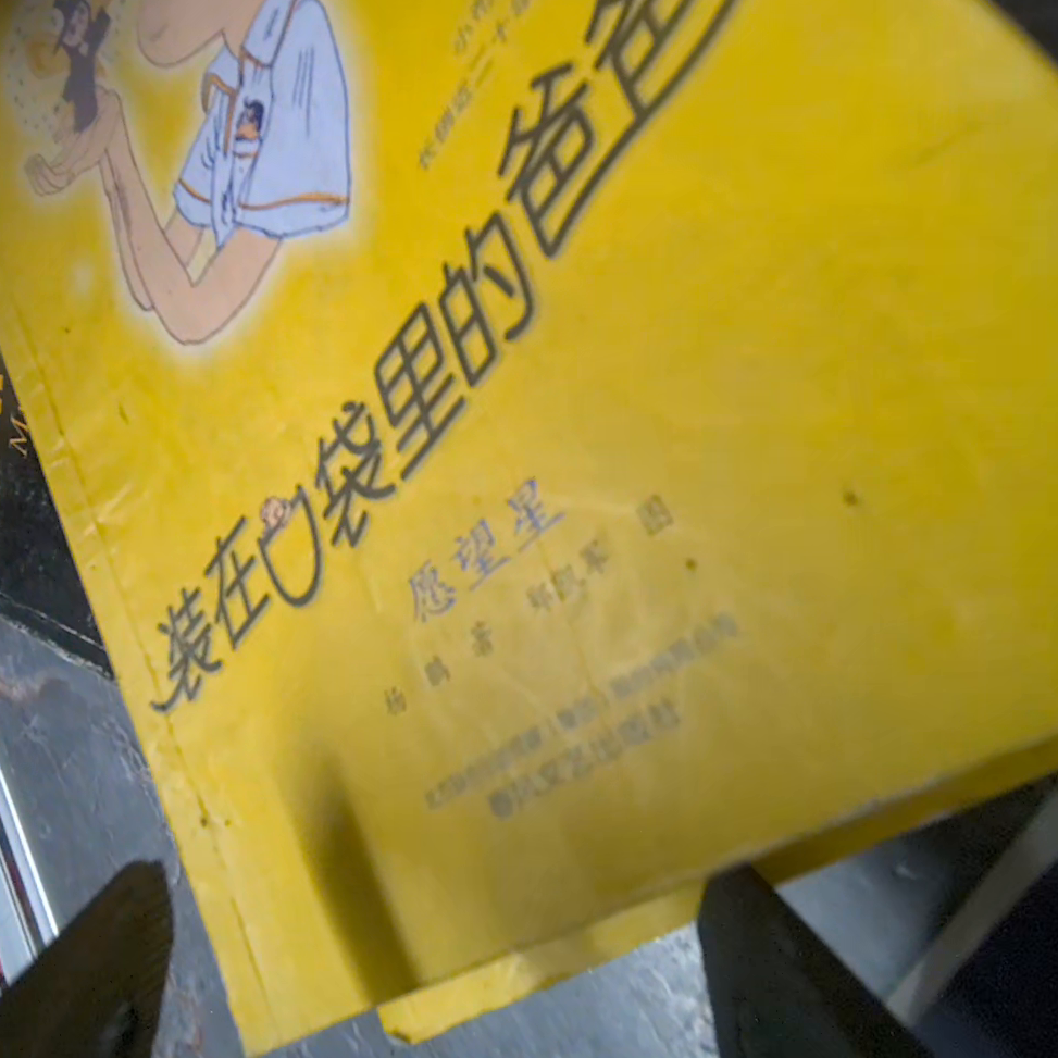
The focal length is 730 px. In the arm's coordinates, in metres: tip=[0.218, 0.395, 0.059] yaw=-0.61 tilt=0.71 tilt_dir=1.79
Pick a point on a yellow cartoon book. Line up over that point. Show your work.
Yellow cartoon book: at (693, 439)
Going straight down, the gripper lands at: (438, 891)
Offset right in the image: about 0.033 m
Offset up in the image: about 0.055 m
Image right, in the arm's axes = (cos(yaw), sin(yaw)) = (cos(-0.61), sin(-0.61)) = (0.820, -0.573)
Image up, in the arm's axes = (-sin(yaw), cos(yaw)) = (0.573, 0.820)
Move = offset right * image right + offset up * image up = 0.033 * (0.820, -0.573) + 0.055 * (0.573, 0.820) = (0.059, 0.026) m
Goal = tip + move = (0.218, 0.395) + (0.059, 0.026) = (0.277, 0.421) m
Length of the move = sqrt(0.059^2 + 0.026^2) = 0.064 m
Lined up to begin with (within 0.02 m)? 0.064 >= 0.02, so no
